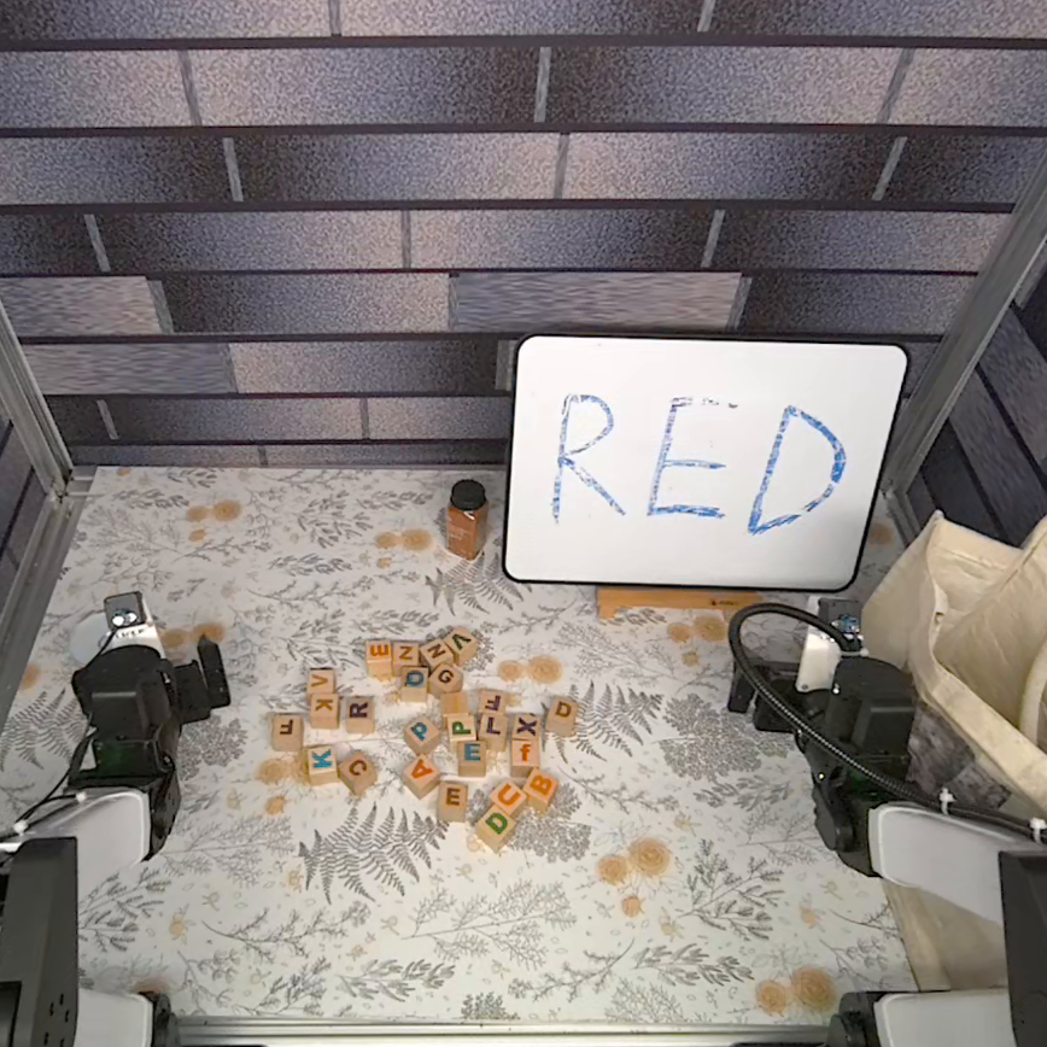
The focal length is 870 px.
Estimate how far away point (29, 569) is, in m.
1.190
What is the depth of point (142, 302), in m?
1.070
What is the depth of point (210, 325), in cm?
109.3
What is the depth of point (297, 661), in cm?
104.2
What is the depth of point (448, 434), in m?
1.234
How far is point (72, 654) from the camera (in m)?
0.979
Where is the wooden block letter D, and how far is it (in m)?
(493, 828), 0.881 m
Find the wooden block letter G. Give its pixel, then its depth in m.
(357, 770), 0.919 m
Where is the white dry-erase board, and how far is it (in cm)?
(632, 461), 98.0 cm
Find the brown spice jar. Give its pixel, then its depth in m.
(467, 514), 1.081 m
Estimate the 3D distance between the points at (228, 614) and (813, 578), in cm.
70.7
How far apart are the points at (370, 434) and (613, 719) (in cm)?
52.0
